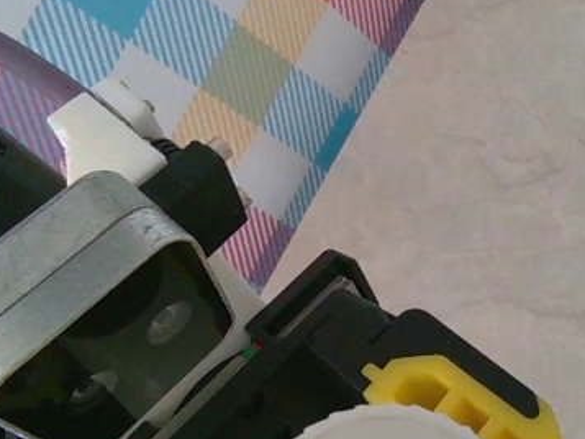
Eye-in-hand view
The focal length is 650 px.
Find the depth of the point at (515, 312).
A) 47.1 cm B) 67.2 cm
A
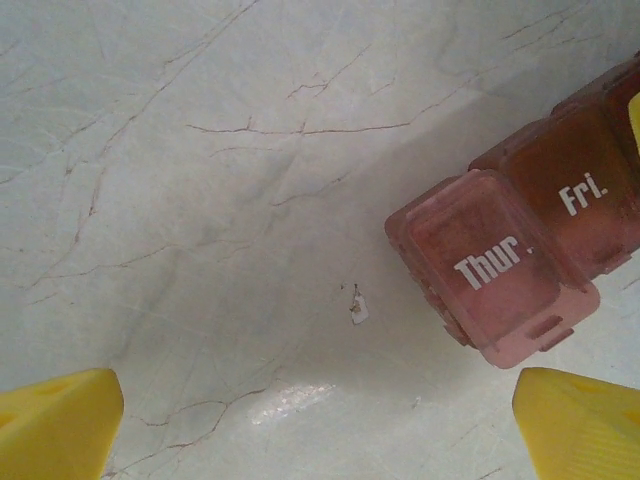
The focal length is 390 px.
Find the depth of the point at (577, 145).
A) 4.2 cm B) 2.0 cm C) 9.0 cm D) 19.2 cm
C
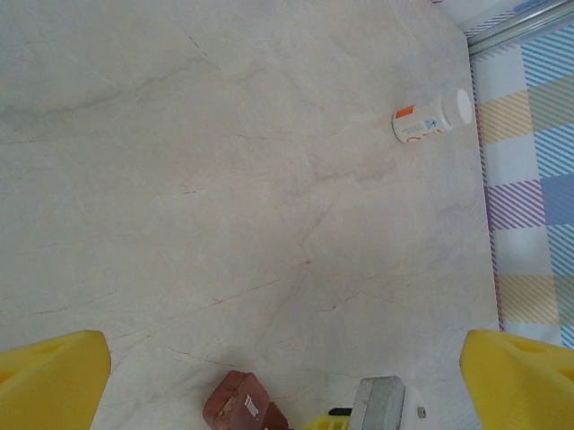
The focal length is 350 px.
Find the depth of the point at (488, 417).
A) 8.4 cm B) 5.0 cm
A
